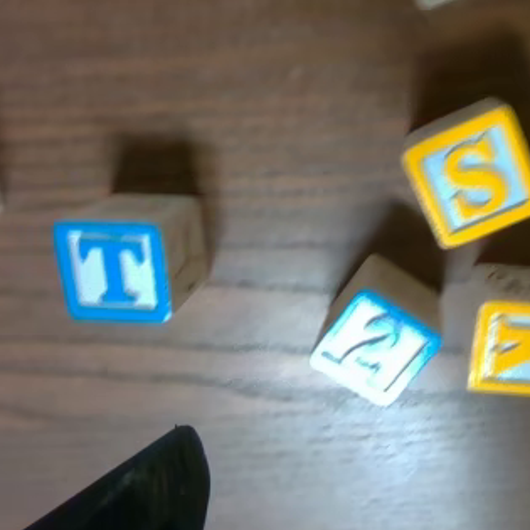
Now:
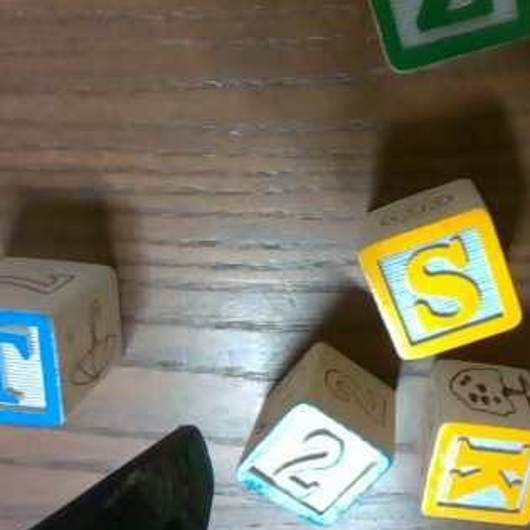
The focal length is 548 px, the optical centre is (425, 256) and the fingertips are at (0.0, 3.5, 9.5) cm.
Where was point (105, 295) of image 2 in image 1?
[193, 221]
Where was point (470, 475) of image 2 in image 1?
[509, 350]
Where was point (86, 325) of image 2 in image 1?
[182, 242]
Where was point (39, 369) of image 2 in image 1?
[151, 271]
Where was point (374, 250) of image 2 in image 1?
[417, 151]
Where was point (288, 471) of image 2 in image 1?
[354, 354]
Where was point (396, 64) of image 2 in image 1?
out of view
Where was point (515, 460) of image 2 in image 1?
out of view
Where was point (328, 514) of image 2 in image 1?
[390, 392]
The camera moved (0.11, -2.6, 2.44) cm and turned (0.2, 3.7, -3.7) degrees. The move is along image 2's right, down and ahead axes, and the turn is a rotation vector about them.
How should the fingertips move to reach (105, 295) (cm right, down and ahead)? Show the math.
Match in image 1: (193, 221)
Lens distortion: small
Corrected for the turn = (193, 221) rotated by (-0.2, -3.7, 3.7) degrees = (153, 205)
Shift in y = 205 − 295 = -90 px
Pixels from centre = 205 − 256 = -51 px
Depth = (focal length × move down − pixels from centre × move ahead) / shift = (548 × (-2.6) − (-51) × 2.44) / (-90) = (-1424.8 − (-124.44)) / (-90) = -1300.36 / (-90) = 14.4 cm
Right of the camera = (x − centre x) × depth / focal length = (105 − 425) × 14.4 / 548 = -8.4 cm
Down from the camera = (y − centre y) × depth / focal length = (295 − 256) × 14.4 / 548 = 1.0 cm
Offset = (right, down, depth) − fingertips = (-8.4, 1.0, 14.4) − (0.0, 3.5, 9.5) = (-8.4, -2.5, 4.9) cm
Would closing now pinch that exact spot? no
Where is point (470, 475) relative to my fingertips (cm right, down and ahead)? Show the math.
Match in image 1: (509, 350)
Lens distortion: small
Corrected for the turn = (509, 350) rotated by (-0.2, -3.7, 3.7) degrees = (467, 355)
Shift in y = 355 − 475 = -120 px
Pixels from centre = 355 − 256 = 99 px
Depth = (focal length × move down − pixels from centre × move ahead) / shift = (548 × (-2.6) − 99 × 2.44) / (-120) = (-1424.8 − 241.56) / (-120) = -1666.36 / (-120) = 13.9 cm
Right of the camera = (x − centre x) × depth / focal length = (470 − 425) × 13.9 / 548 = 1.1 cm
Down from the camera = (y − centre y) × depth / focal length = (475 − 256) × 13.9 / 548 = 5.6 cm
Offset = (right, down, depth) − fingertips = (1.1, 5.6, 13.9) − (0.0, 3.5, 9.5) = (1.1, 2.1, 4.4) cm
Would closing now pinch that exact spot? no
